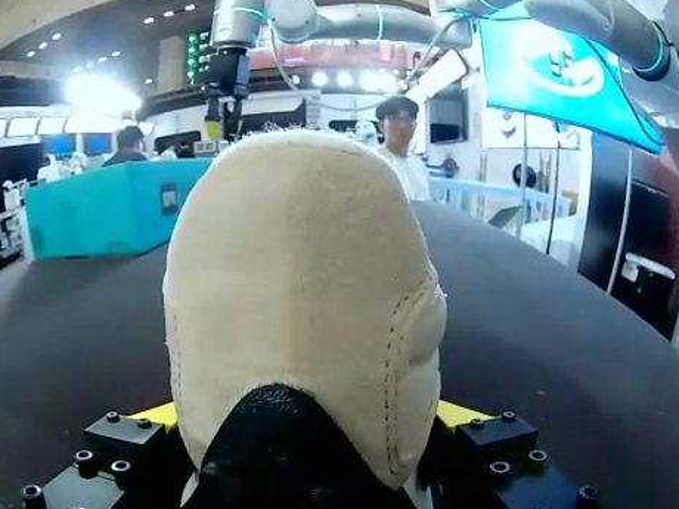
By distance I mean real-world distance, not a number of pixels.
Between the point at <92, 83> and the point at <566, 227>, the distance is 755.2 cm.
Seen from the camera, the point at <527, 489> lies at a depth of 4.4 cm.
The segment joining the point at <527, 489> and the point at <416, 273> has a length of 5.6 cm.
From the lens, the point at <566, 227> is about 171.5 cm away.
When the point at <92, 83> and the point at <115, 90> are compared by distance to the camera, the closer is the point at <92, 83>.
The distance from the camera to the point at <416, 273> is 6.4 cm.
